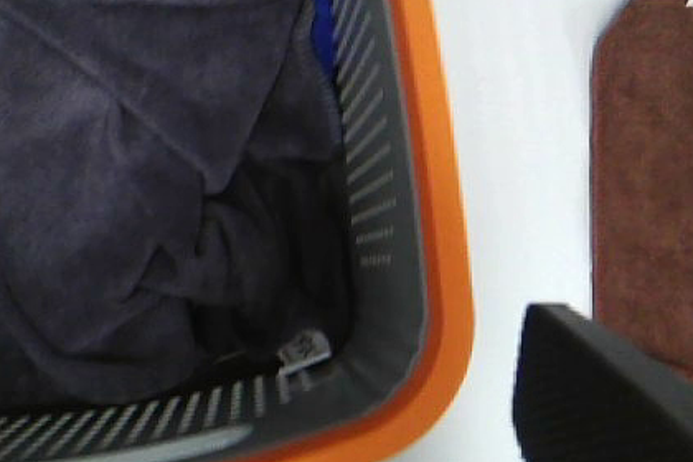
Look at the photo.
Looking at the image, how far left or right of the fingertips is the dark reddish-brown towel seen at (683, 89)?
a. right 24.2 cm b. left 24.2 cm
a
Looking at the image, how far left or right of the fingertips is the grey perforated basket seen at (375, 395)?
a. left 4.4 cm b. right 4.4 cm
b
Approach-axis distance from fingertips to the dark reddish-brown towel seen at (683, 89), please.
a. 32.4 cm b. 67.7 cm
a
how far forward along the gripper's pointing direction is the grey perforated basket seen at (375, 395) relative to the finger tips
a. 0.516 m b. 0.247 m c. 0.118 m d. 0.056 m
c
